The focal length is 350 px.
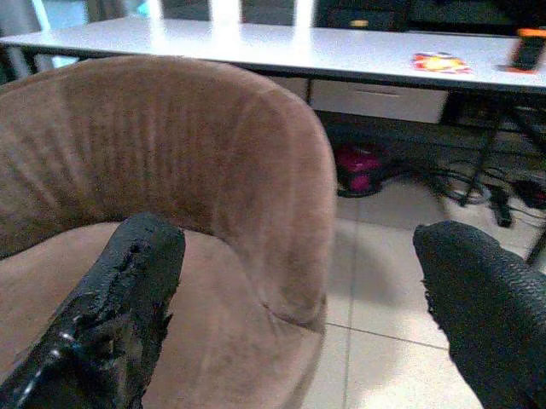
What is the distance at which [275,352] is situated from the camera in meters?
0.552

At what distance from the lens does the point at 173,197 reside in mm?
767

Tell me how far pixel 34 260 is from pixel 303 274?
562 mm

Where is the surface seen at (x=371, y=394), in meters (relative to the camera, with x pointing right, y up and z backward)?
(0.240, -0.468, -0.841)

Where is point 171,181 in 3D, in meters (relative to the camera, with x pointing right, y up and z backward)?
(-0.219, 0.044, -0.755)

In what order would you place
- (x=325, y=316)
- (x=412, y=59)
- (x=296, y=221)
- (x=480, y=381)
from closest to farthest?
1. (x=480, y=381)
2. (x=296, y=221)
3. (x=325, y=316)
4. (x=412, y=59)

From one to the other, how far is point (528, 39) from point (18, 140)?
3.653 ft

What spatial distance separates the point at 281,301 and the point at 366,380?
471mm

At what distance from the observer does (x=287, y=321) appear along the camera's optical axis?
23.34 inches

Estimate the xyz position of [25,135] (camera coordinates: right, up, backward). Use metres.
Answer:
(-0.506, 0.136, -0.707)

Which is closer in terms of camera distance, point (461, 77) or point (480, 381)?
point (480, 381)

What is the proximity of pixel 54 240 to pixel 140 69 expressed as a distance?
42.2cm

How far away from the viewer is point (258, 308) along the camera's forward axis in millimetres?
619

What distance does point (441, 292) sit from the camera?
93mm

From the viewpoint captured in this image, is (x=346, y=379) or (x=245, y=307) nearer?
(x=245, y=307)

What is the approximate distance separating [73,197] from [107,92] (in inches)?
9.60

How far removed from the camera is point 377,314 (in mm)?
1033

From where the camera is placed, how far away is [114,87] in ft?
2.440

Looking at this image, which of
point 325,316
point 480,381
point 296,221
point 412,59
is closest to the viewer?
point 480,381

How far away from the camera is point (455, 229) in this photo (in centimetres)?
9.3

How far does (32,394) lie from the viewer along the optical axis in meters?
0.100

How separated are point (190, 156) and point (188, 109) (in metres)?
0.097

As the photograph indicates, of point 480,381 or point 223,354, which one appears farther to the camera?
point 223,354
